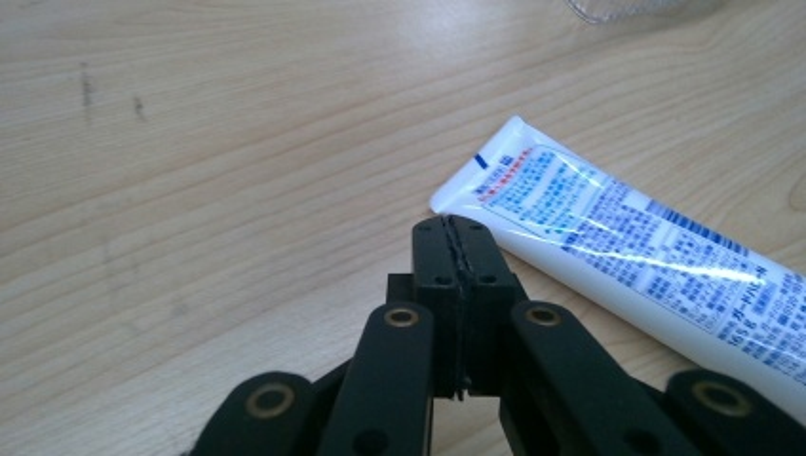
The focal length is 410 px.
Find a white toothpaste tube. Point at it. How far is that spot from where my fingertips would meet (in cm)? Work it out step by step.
Where the fingertips would meet: at (438, 255), depth ~ 11.4 cm
White toothpaste tube: at (675, 278), depth ~ 13.6 cm
Ahead = object depth - fingertip depth = 13.6 - 11.4 = 2.2 cm
Right of the fingertips ~ 8.1 cm
Down from the fingertips ~ 0.9 cm
Straight-line distance = sqrt(ahead**2 + right**2 + down**2) = sqrt(2.2**2 + 8.1**2 + 0.9**2) = 8.4 cm
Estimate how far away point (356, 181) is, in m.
0.17
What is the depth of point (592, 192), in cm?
15.7
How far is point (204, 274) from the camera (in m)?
0.15
